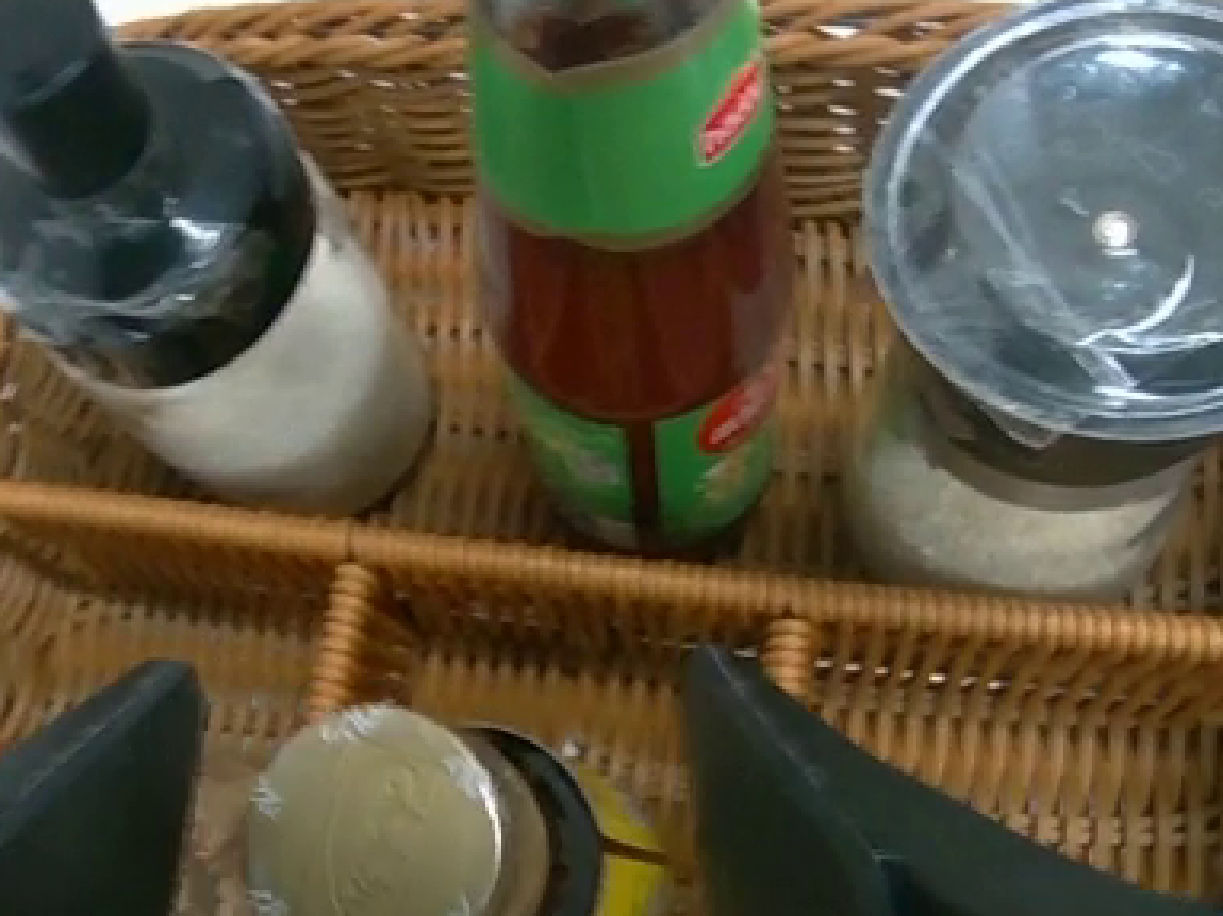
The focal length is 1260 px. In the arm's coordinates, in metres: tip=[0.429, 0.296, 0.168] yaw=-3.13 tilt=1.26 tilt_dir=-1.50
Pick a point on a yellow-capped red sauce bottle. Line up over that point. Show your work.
Yellow-capped red sauce bottle: at (621, 161)
Where the gripper would land: (585, 834)
Offset right in the image ≈ 0.026 m
Offset up in the image ≈ 0.061 m
Image right, in the arm's axes = (cos(yaw), sin(yaw)) = (cos(-3.13), sin(-3.13)) = (-1.000, -0.012)
Image up, in the arm's axes = (-sin(yaw), cos(yaw)) = (0.012, -1.000)
Move = offset right × image right + offset up × image up = 0.026 × (-1.000, -0.012) + 0.061 × (0.012, -1.000) = (-0.025, -0.061) m
Goal = tip + move = (0.429, 0.296) + (-0.025, -0.061) = (0.404, 0.235) m
Length of the move = √((-0.025)² + (-0.061)²) = 0.066 m
Already lined up (within 0.02 m)? 0.066 ≥ 0.02, so no
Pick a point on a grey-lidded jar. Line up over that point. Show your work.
Grey-lidded jar: at (1131, 221)
Where the gripper would land: (585, 834)
Offset right in the image ≈ 0.087 m
Offset up in the image ≈ 0.051 m
Image right, in the arm's axes = (cos(yaw), sin(yaw)) = (cos(-3.13), sin(-3.13)) = (-1.000, -0.012)
Image up, in the arm's axes = (-sin(yaw), cos(yaw)) = (0.012, -1.000)
Move = offset right × image right + offset up × image up = 0.087 × (-1.000, -0.012) + 0.051 × (0.012, -1.000) = (-0.086, -0.052) m
Goal = tip + move = (0.429, 0.296) + (-0.086, -0.052) = (0.343, 0.244) m
Length of the move = √((-0.086)² + (-0.052)²) = 0.100 m
Already lined up (within 0.02 m)? 0.100 ≥ 0.02, so no
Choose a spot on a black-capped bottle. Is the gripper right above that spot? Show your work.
Black-capped bottle: at (142, 256)
Where the gripper would land: (585, 834)
Offset right in the image ≈ -0.053 m
Offset up in the image ≈ 0.078 m
Image right, in the arm's axes = (cos(yaw), sin(yaw)) = (cos(-3.13), sin(-3.13)) = (-1.000, -0.012)
Image up, in the arm's axes = (-sin(yaw), cos(yaw)) = (0.012, -1.000)
Move = offset right × image right + offset up × image up = -0.053 × (-1.000, -0.012) + 0.078 × (0.012, -1.000) = (0.054, -0.077) m
Goal = tip + move = (0.429, 0.296) + (0.054, -0.077) = (0.483, 0.219) m
Length of the move = √(0.054² + (-0.077)²) = 0.094 m
Lined up (within 0.02 m)? 0.094 ≥ 0.02, so no
